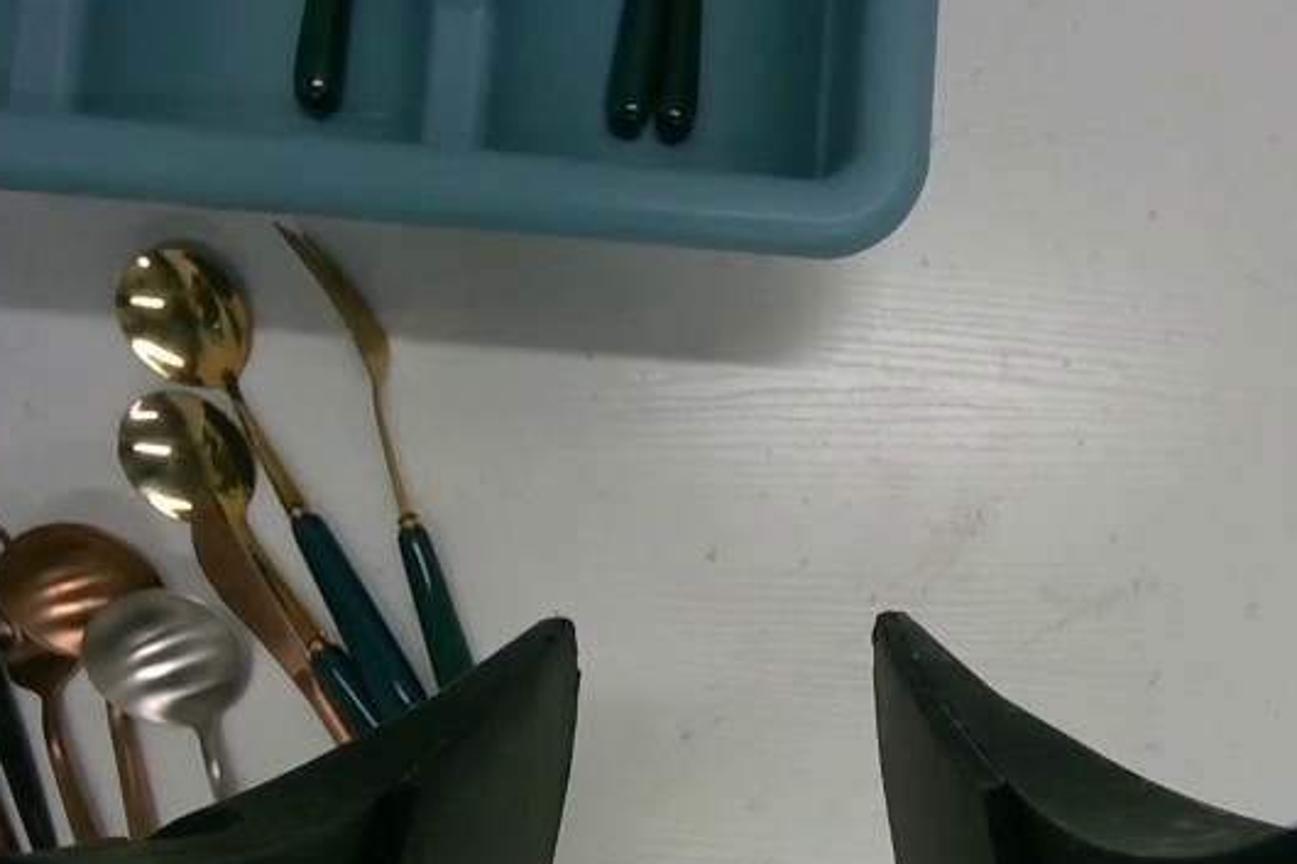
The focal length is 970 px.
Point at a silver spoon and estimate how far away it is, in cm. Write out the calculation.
Location: (162, 657)
Edges: (149, 722), (233, 629)
Size in the image = sqrt((233 - 149)^2 + (722 - 629)^2) = 125 px
True size: about 4.2 cm
Distance from the camera = focal length * true size / size in the image = 970 * 4.2 / 125 = 32.6 cm
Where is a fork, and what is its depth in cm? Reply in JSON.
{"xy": [37, 669], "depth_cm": 32.4}
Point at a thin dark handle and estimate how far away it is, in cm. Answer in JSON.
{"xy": [326, 15], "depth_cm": 32.4}
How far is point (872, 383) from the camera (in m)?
0.345
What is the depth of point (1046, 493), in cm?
34.8
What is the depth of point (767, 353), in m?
0.343
